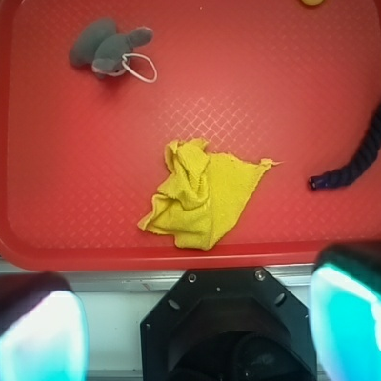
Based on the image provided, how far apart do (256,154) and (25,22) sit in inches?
10.64

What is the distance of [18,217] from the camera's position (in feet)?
0.983

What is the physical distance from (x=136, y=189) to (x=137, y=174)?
0.047ft

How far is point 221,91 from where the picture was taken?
0.300 m

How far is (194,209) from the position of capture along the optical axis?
0.896 ft

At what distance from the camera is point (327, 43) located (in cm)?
30.1

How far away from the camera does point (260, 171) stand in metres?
0.293

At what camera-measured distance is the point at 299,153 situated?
296 mm

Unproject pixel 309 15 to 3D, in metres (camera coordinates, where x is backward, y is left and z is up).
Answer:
(-0.302, -0.120, 0.177)

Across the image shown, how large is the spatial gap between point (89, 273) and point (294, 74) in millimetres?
276

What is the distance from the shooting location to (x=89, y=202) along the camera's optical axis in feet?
0.978

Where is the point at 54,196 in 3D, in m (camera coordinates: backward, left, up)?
(-0.299, 0.129, -0.006)

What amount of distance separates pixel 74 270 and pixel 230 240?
147 millimetres

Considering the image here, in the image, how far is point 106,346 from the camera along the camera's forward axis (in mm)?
301

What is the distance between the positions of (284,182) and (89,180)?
18.5 cm

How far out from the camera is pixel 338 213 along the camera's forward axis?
29.4cm

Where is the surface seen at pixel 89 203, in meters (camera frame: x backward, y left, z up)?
(-0.298, 0.096, -0.012)

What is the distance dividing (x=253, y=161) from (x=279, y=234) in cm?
7.4
